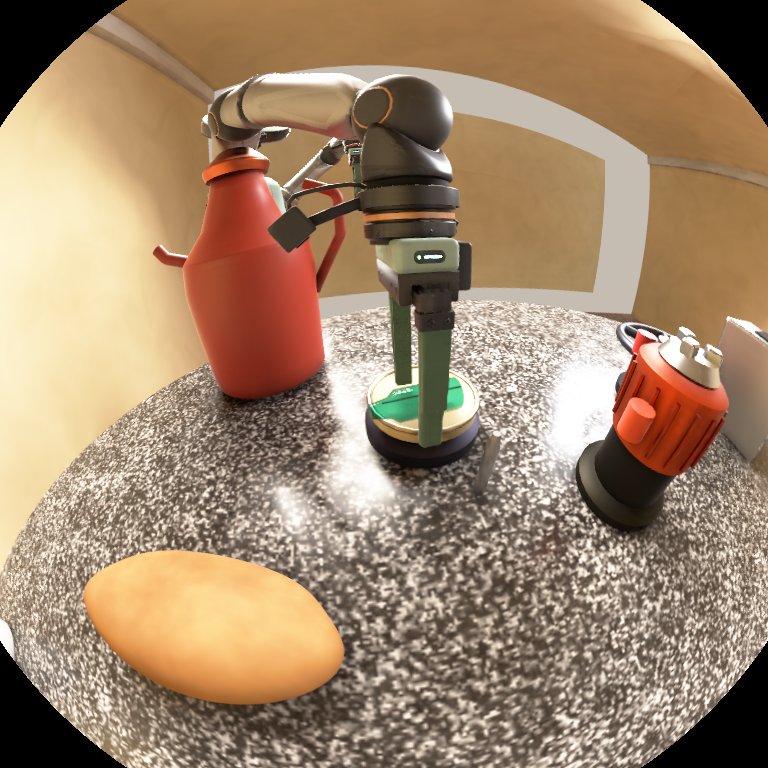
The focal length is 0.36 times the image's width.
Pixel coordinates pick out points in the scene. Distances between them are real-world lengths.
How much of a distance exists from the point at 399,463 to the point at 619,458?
0.211 m

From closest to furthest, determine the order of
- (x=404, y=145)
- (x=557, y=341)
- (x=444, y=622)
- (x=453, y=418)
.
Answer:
(x=404, y=145) < (x=444, y=622) < (x=453, y=418) < (x=557, y=341)

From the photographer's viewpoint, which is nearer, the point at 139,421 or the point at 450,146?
the point at 139,421

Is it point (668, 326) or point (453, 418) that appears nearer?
point (453, 418)

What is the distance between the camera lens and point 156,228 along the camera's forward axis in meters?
1.205

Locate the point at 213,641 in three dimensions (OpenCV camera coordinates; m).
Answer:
(-0.088, 0.132, 0.079)

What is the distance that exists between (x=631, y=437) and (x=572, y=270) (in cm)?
565.2

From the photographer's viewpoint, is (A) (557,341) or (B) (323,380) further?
(A) (557,341)

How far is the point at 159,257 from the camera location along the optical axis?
29.6 cm

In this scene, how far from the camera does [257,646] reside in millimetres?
86

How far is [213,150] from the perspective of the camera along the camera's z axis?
253 mm

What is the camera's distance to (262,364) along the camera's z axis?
1.104ft

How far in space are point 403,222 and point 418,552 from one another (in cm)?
23.2

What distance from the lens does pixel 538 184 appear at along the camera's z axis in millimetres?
3206

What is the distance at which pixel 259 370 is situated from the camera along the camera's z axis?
339 mm

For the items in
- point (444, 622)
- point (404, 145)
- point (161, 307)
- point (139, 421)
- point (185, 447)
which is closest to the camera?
point (404, 145)

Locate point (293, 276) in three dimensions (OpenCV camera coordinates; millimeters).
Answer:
(-111, -132, 312)

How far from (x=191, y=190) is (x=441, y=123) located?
262.3 centimetres

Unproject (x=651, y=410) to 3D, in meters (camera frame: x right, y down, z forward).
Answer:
(0.190, 0.019, 0.132)

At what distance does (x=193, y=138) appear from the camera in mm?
1319

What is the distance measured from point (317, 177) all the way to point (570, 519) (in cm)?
115.2

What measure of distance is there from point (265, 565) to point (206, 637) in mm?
100

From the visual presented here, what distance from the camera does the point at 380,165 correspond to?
127 millimetres
